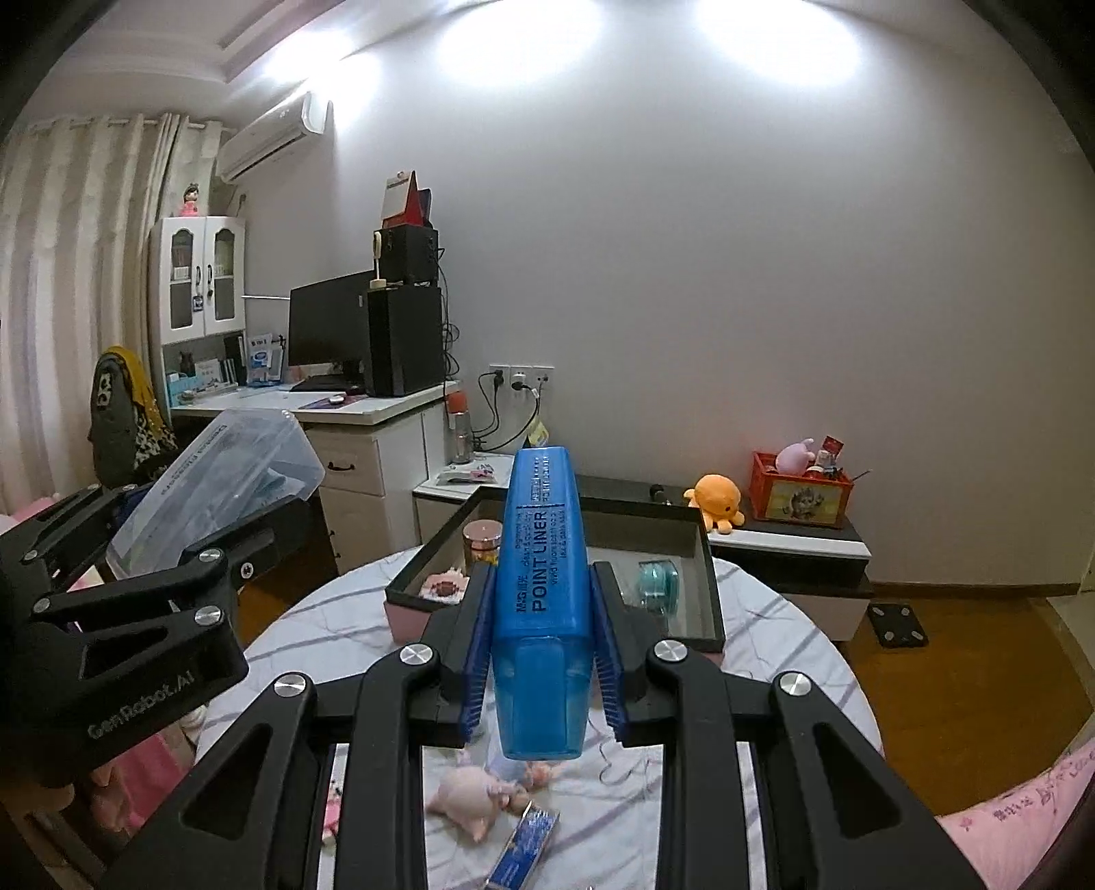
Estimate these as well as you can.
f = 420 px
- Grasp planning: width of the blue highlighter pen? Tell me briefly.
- 2.3 centimetres wide.
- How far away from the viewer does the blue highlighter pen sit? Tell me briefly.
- 8.9 centimetres, roughly.
